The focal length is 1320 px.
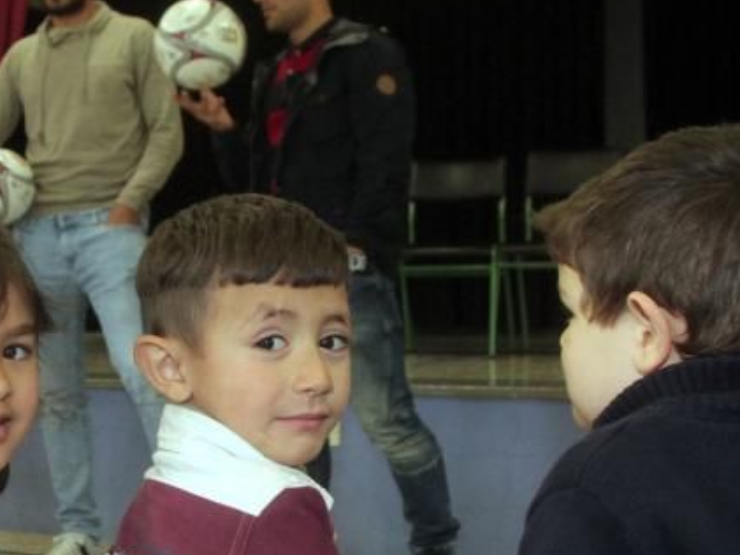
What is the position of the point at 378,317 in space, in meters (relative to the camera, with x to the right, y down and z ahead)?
(0.02, 0.08, 2.69)

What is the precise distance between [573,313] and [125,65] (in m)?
2.39

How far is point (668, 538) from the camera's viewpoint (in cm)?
88

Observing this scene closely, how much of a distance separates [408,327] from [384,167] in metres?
3.77

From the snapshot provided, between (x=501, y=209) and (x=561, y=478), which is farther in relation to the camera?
(x=501, y=209)

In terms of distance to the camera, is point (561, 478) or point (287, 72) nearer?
point (561, 478)

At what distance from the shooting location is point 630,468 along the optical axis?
2.93 feet

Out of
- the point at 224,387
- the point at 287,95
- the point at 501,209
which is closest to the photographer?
the point at 224,387

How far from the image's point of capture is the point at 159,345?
1149 mm

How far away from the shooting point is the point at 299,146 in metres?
2.80

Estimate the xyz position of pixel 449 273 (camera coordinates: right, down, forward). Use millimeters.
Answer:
(344, -18, 6012)

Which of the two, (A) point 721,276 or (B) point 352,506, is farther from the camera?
(B) point 352,506

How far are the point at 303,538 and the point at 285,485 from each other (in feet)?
0.14

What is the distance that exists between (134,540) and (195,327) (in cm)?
20

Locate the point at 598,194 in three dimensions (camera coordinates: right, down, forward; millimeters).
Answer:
(171, -63, 1045)

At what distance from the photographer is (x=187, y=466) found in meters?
1.03

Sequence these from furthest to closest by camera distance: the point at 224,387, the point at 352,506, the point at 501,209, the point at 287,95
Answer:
the point at 501,209 > the point at 352,506 > the point at 287,95 > the point at 224,387

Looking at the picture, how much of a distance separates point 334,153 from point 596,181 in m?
1.75

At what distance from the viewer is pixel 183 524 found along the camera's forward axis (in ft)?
3.30

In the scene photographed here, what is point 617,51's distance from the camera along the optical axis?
6936 mm

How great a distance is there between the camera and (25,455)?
3801mm

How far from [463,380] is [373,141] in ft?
4.73

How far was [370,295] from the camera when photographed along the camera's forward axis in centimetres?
268
